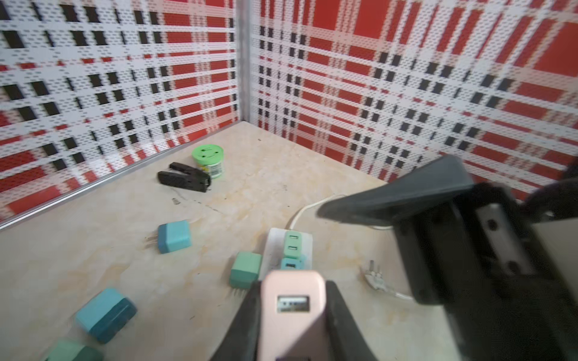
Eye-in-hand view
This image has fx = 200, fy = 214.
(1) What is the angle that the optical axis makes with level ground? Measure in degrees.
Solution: 38
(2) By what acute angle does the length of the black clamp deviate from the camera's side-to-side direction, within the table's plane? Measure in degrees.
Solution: 8
